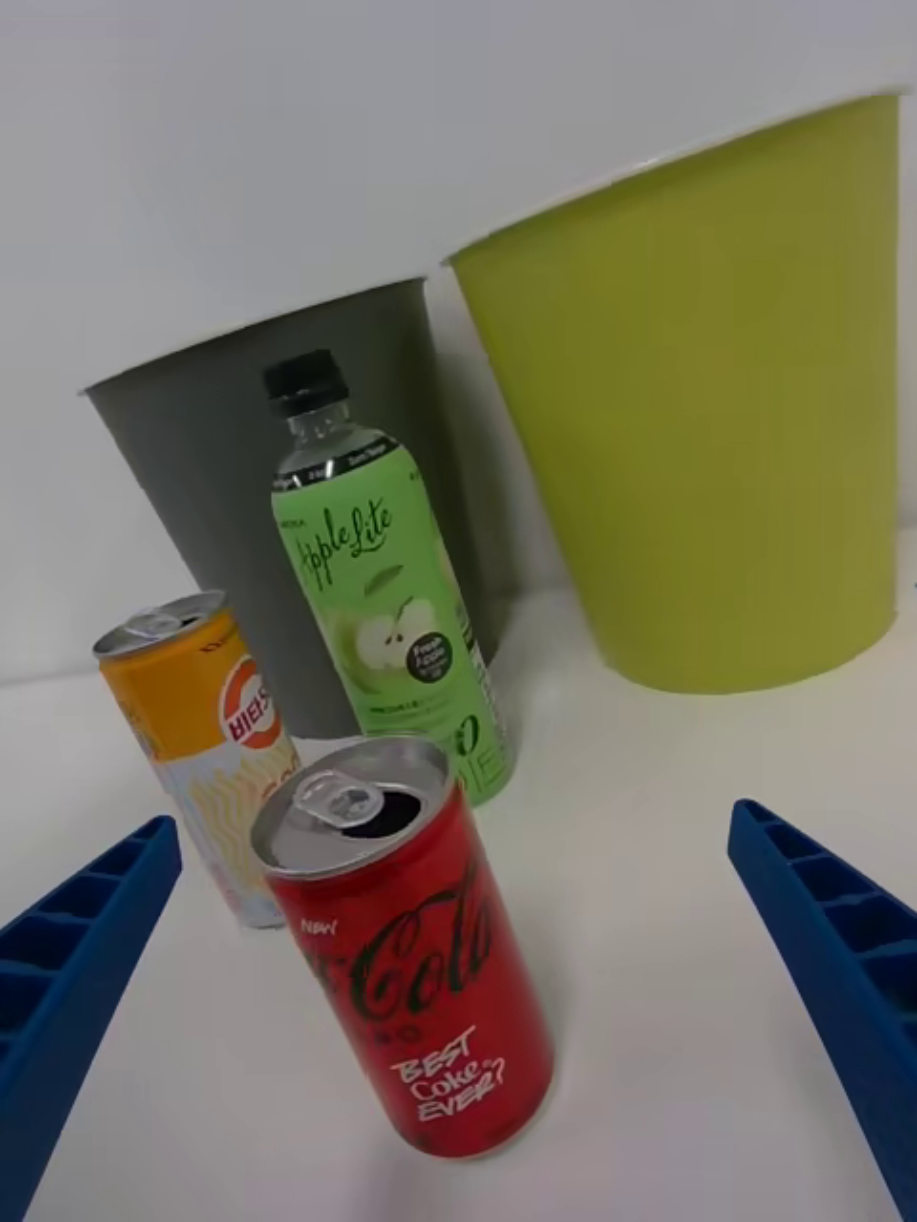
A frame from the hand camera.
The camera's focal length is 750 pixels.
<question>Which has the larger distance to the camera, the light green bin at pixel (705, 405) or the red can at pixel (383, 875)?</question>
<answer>the light green bin</answer>
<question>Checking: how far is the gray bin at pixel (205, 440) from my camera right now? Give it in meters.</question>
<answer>0.357 meters</answer>
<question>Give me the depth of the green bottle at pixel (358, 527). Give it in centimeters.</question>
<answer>28.9 centimeters</answer>
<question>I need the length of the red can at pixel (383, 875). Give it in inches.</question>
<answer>4.4 inches</answer>
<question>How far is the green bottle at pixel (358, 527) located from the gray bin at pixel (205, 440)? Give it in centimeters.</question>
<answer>11.8 centimeters</answer>
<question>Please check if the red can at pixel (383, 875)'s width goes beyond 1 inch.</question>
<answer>yes</answer>
